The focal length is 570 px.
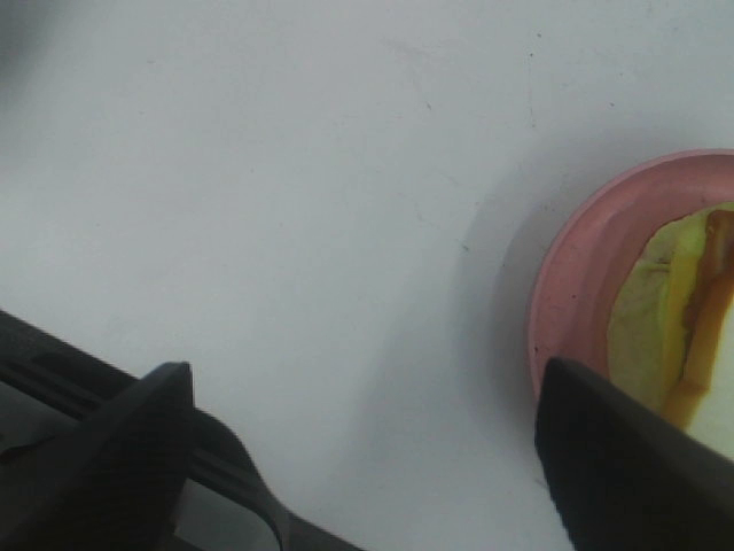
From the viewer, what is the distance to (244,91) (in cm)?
32.0

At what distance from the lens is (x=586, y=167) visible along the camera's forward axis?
0.322 metres

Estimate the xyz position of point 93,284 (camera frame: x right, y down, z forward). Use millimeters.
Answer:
(-144, 16, 304)

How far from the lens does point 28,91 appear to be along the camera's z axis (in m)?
0.315

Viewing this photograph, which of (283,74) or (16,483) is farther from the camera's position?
(283,74)

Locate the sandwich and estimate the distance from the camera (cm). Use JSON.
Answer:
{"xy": [677, 327], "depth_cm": 28.5}

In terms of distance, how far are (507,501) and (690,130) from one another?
229 mm

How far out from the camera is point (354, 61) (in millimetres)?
325

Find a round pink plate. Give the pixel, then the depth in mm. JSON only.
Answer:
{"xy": [574, 288], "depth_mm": 309}

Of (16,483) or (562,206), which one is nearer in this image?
(16,483)

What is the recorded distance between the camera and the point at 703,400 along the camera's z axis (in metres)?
0.258

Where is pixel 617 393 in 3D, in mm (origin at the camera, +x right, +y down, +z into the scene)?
(44, 24, 101)

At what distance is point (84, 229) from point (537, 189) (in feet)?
0.809

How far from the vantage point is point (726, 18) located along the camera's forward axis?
0.337 metres

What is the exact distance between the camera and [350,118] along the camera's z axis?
321 millimetres

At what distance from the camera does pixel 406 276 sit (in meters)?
0.311

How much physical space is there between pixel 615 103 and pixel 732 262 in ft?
0.355

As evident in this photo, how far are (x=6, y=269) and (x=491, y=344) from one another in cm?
25.9

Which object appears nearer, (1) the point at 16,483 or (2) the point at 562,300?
(1) the point at 16,483
